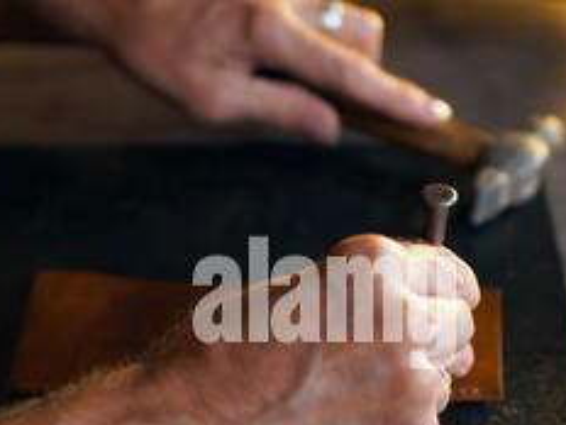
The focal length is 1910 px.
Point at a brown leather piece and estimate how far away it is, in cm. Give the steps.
Position in the image: (152, 311)
Opposite edges: (25, 321), (498, 350)
Size in the image = sqrt((498 - 25)^2 + (350 - 321)^2) = 474 px
True size ≈ 21.0 cm
Depth = focal length * true size / size in the image = 1910 * 21.0 / 474 = 84.6 cm
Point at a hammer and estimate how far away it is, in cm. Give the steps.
Position in the image: (474, 152)
Opposite edges: (330, 101), (545, 169)
Size in the image = sqrt((545 - 330)^2 + (169 - 101)^2) = 225 px
True size ≈ 11.0 cm
Depth = focal length * true size / size in the image = 1910 * 11.0 / 225 = 93.4 cm
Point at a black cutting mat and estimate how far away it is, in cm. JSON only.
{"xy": [193, 225], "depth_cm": 92.7}
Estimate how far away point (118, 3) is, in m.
0.96
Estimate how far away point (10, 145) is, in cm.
98.2
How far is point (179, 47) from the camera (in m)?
0.95
